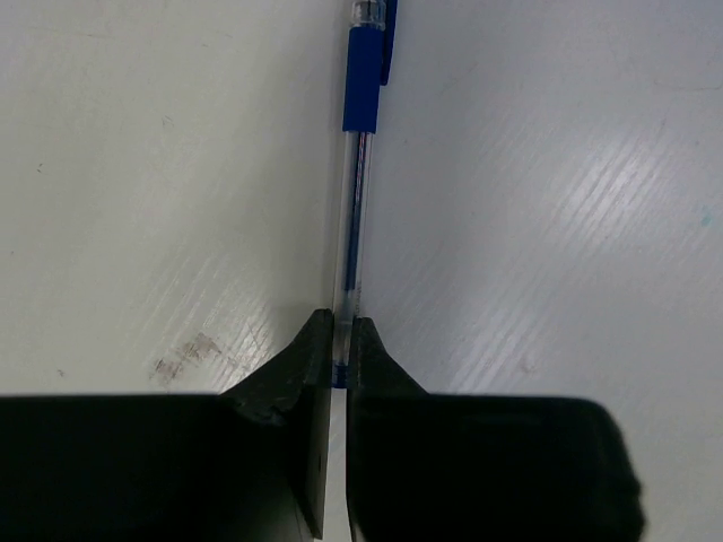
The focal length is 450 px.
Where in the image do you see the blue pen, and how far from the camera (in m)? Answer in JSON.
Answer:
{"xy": [356, 215], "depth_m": 0.145}

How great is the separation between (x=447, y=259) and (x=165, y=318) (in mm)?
98

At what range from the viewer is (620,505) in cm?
2.9

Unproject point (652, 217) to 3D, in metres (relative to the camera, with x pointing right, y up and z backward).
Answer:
(0.100, 0.020, -0.151)

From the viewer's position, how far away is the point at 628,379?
163mm

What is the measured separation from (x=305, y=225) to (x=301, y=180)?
0.048 ft

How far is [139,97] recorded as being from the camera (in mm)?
135

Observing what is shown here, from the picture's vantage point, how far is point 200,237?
0.476 feet

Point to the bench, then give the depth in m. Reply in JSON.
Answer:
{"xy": [565, 225], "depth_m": 0.150}

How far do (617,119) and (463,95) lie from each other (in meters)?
0.052

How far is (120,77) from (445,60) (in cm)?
10.0

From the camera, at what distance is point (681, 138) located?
14.6cm

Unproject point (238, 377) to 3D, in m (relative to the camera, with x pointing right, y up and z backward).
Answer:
(-0.043, -0.036, -0.156)

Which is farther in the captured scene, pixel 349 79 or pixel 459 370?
pixel 459 370

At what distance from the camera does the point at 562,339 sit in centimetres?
15.8

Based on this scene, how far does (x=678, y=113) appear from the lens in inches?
5.67

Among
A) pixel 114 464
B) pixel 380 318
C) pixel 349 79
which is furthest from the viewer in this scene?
pixel 380 318

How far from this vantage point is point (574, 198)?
0.486ft

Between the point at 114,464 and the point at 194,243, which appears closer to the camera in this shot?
the point at 114,464
